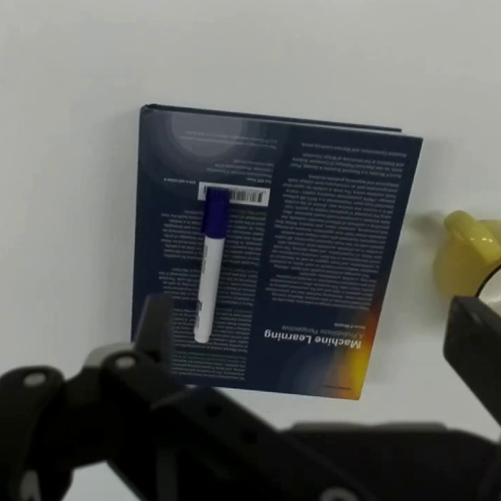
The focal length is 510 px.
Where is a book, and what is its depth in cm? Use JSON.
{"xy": [277, 257], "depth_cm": 41.4}
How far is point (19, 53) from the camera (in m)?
0.396
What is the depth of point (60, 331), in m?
0.493
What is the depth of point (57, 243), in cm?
46.0
